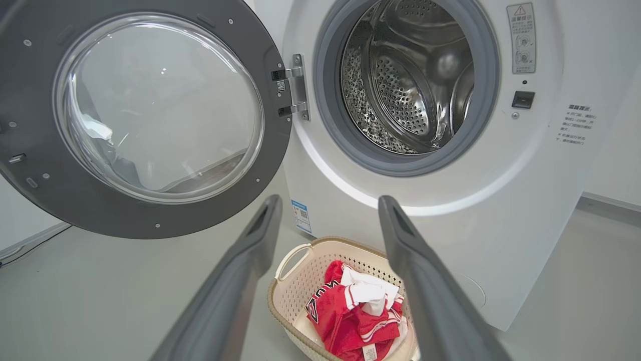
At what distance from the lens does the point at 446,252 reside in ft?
1.47

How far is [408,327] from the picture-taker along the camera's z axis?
47.9 cm

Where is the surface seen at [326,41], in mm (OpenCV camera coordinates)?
(16, -242, 435)

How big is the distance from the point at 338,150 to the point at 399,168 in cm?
13.7

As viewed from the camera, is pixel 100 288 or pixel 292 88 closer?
pixel 292 88

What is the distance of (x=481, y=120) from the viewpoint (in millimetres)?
334

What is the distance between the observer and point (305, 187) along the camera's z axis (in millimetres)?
643

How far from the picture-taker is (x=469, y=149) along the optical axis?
365 mm

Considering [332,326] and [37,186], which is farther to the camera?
[332,326]

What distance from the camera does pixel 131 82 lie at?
32.5 centimetres

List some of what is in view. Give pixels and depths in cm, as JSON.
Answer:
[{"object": "cream basket", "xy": [288, 295], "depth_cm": 50.0}, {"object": "washing machine", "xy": [450, 200], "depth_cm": 41.5}, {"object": "drum", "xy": [410, 79], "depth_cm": 68.9}]

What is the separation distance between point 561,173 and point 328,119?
0.37m

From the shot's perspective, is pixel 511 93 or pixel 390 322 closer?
pixel 511 93

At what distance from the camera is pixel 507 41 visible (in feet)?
0.92

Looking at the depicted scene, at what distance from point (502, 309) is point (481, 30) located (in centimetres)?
45.4

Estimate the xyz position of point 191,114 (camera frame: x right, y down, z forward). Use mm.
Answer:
(-196, -100, 384)

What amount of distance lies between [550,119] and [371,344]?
436 millimetres

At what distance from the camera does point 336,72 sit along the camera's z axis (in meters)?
0.49
